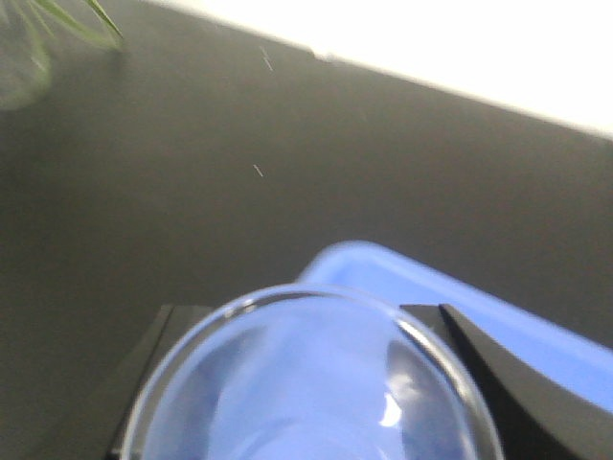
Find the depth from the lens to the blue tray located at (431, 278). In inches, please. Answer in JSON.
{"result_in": 13.3}
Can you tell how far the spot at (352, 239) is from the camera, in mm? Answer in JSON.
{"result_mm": 410}
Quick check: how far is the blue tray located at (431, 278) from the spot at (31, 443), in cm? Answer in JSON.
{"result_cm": 26.8}
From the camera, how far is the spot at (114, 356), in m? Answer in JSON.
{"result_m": 0.317}
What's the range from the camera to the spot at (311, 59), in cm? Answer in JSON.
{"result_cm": 72.5}
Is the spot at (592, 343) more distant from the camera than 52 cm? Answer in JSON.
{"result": false}
